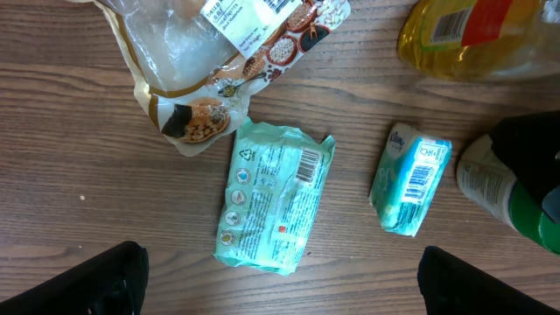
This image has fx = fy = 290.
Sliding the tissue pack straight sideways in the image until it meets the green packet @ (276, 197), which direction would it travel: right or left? left
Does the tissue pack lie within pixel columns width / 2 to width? yes
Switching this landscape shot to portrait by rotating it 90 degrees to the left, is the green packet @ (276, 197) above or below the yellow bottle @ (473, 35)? below
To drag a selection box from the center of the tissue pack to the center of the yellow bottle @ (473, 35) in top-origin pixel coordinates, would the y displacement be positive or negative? negative
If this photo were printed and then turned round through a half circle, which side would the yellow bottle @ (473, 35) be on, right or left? left
